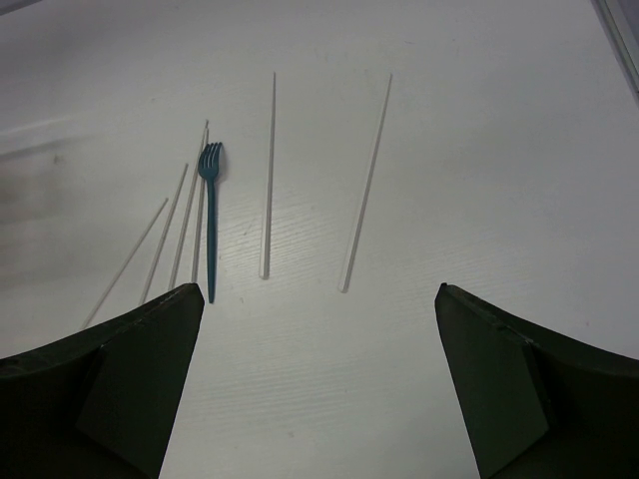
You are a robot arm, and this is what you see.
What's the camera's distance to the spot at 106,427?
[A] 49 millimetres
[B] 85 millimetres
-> [B] 85 millimetres
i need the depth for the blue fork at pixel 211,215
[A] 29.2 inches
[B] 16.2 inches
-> [B] 16.2 inches
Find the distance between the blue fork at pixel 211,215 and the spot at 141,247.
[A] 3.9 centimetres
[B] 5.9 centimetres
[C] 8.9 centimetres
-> [C] 8.9 centimetres
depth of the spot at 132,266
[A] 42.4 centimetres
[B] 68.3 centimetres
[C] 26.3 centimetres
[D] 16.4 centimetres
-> [A] 42.4 centimetres
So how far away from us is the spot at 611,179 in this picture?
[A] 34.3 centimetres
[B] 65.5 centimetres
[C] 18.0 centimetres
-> [A] 34.3 centimetres
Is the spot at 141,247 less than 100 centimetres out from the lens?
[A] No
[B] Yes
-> [B] Yes
